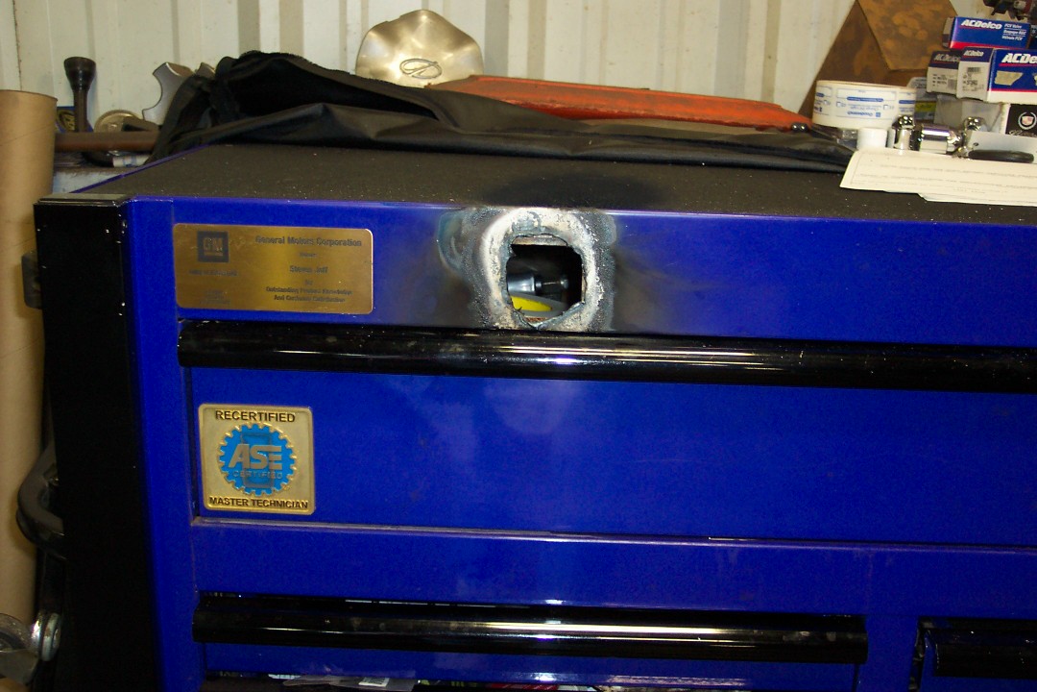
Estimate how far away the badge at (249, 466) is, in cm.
59.3
